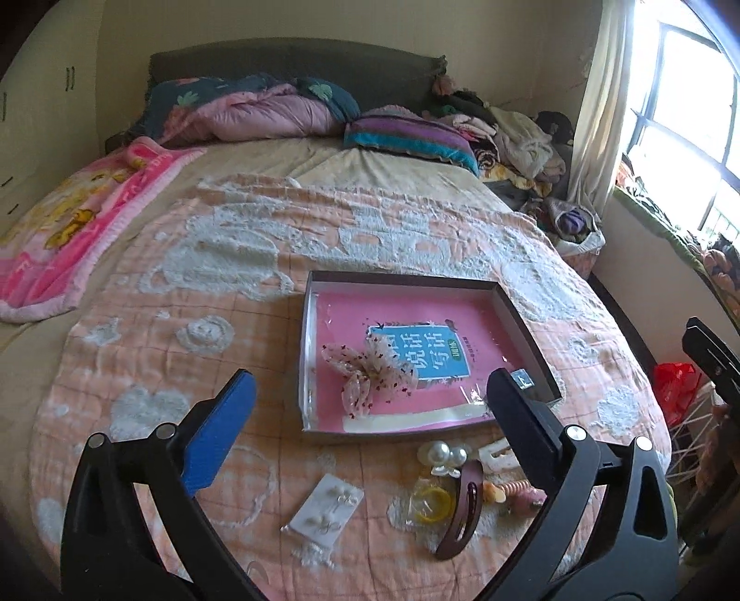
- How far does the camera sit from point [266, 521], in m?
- 0.176 m
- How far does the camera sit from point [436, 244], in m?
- 0.570 m
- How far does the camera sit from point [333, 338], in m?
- 0.344 m
